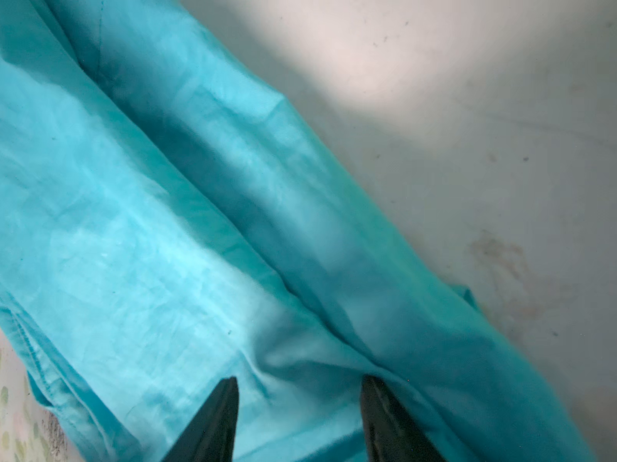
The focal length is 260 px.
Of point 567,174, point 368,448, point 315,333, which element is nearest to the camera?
point 368,448

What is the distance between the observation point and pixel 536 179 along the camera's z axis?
0.279 ft

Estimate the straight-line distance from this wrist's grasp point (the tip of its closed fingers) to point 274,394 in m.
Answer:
0.028

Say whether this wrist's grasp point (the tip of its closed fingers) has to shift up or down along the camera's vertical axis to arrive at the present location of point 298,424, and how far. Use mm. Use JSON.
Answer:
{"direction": "down", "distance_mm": 28}

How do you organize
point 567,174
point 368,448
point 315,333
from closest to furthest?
point 368,448 → point 567,174 → point 315,333

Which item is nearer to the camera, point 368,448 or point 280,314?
point 368,448

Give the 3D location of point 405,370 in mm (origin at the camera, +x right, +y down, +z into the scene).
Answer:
(35, 48, 96)

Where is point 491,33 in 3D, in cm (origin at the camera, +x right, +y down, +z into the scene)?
(5.8, -5.8, 8.8)

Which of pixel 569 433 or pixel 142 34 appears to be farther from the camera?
pixel 142 34

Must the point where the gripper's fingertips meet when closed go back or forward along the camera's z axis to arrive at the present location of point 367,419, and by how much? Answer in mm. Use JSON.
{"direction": "back", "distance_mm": 23}

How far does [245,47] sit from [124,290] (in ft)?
0.406

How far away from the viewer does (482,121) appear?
9.0cm

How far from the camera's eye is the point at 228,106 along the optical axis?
10.8 centimetres

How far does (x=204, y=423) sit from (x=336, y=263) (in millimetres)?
65

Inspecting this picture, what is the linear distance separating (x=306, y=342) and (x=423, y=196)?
0.229 feet

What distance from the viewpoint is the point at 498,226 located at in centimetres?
9.0

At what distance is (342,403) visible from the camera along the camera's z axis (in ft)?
0.350

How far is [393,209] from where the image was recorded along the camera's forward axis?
103 mm

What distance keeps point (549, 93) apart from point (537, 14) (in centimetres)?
2.2

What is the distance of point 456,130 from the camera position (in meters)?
0.093

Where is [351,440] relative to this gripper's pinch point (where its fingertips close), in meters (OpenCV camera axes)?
(0.023, 0.028, 0.013)

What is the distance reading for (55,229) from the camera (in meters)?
0.132

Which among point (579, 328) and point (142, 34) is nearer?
point (579, 328)

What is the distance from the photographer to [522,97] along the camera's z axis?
0.086 m

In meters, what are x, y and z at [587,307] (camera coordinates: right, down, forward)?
(0.081, 0.021, 0.081)

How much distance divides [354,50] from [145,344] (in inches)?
6.22

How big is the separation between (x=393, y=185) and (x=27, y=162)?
18.0 cm
